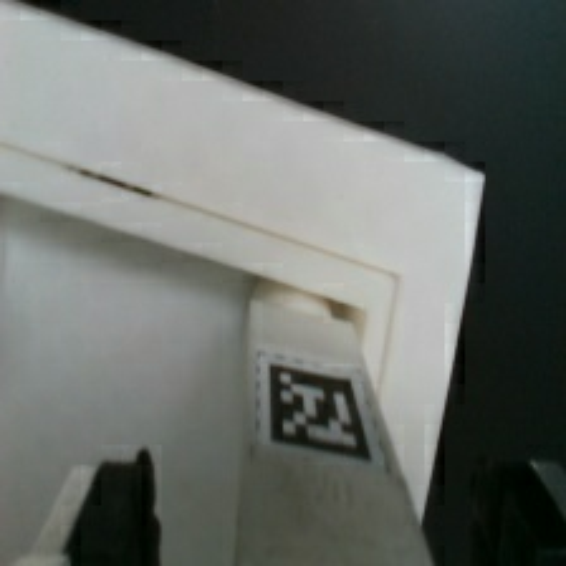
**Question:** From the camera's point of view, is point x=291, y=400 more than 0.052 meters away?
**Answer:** yes

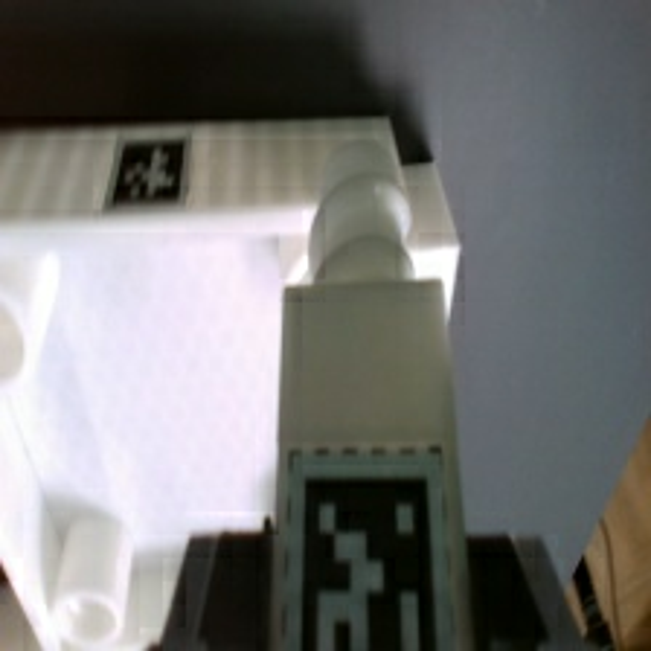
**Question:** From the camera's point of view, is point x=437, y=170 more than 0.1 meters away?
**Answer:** yes

